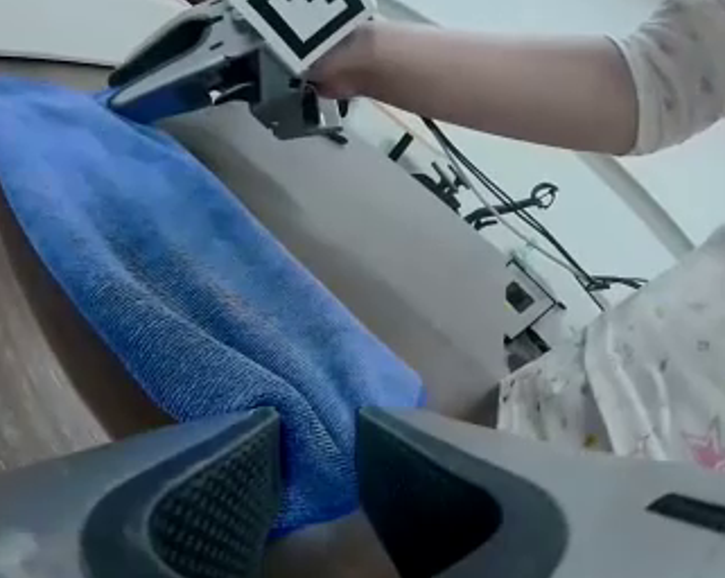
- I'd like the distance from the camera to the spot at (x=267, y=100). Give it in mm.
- 202 millimeters.
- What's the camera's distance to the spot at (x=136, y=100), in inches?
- 7.1 inches.
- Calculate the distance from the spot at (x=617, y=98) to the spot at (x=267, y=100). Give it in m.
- 0.257 meters.
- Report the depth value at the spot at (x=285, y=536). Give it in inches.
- 4.3 inches.
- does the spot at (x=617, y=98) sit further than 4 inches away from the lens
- Yes.
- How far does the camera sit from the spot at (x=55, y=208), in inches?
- 4.7 inches.
